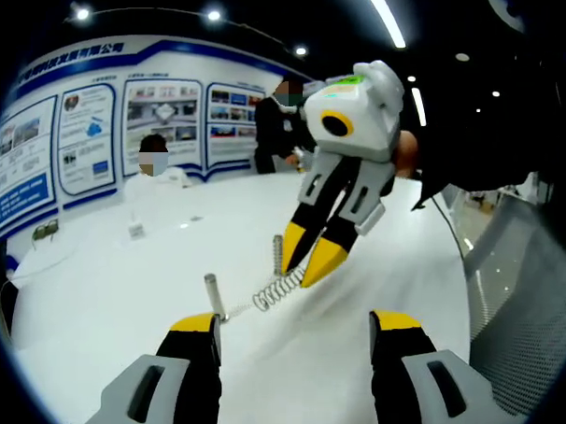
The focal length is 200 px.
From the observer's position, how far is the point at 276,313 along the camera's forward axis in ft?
0.647

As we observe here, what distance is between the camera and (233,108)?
229.2cm

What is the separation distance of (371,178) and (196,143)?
2345 millimetres

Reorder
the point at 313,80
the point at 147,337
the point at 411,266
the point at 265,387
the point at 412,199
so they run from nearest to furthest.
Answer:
the point at 265,387 → the point at 147,337 → the point at 411,266 → the point at 412,199 → the point at 313,80

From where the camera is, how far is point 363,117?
12.1cm

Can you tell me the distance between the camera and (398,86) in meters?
0.111

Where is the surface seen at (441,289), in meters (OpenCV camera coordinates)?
(0.223, 0.108, 0.197)

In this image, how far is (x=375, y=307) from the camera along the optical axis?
19.3cm

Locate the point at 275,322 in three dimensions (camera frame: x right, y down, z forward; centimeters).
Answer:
(-0.8, 11.5, 18.3)

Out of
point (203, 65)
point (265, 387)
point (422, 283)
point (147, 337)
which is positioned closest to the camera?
point (265, 387)

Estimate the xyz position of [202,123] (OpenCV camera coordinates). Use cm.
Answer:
(-96.4, -105.5, 205.0)

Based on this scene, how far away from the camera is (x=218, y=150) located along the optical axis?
231.6 cm

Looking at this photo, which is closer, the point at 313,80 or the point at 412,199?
the point at 412,199

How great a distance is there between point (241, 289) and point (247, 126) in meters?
2.673

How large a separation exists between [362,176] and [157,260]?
1.121 feet

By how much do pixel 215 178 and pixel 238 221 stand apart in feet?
6.913

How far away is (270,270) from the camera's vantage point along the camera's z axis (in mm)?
279

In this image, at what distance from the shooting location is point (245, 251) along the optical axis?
333 mm

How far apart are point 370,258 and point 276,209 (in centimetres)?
32.5

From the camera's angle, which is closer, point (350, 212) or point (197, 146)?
point (350, 212)

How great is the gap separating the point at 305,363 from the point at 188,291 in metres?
0.172

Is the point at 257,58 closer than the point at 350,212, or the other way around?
the point at 350,212

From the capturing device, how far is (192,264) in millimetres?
287
